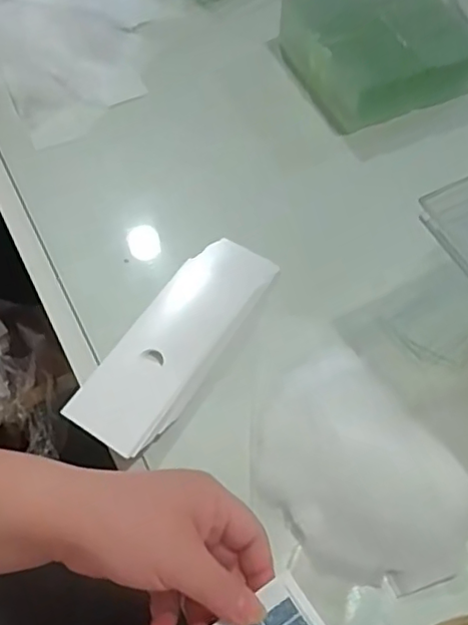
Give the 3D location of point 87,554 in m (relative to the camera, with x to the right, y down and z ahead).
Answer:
(-0.073, 0.121, 0.304)

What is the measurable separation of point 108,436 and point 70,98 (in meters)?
0.324

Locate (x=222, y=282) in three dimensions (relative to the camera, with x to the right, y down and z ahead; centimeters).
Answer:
(-0.8, -2.2, 44.7)

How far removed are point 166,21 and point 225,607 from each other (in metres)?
0.535

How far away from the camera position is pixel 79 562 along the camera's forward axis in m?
0.313

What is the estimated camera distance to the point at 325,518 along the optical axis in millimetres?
378

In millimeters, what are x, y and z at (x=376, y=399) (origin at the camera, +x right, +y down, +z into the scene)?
(97, 60, 425)

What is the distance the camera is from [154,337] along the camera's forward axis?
16.44 inches

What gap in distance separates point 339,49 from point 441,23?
0.327 ft

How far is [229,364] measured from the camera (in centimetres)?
42.5

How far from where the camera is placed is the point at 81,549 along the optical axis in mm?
304

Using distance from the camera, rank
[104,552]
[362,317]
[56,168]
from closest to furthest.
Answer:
[104,552], [362,317], [56,168]

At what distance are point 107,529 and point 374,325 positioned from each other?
0.248 metres

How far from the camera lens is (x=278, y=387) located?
1.384 ft

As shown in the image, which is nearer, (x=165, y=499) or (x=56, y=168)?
(x=165, y=499)

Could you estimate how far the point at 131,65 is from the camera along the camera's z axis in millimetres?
575

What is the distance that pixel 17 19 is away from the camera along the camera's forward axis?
0.575 meters

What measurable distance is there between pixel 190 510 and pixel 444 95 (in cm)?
44.2

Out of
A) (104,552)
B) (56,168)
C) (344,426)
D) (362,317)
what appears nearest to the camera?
(104,552)

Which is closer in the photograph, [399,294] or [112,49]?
[399,294]

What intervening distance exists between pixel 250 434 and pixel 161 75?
363 millimetres

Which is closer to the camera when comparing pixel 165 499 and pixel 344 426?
pixel 165 499

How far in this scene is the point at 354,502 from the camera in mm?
383
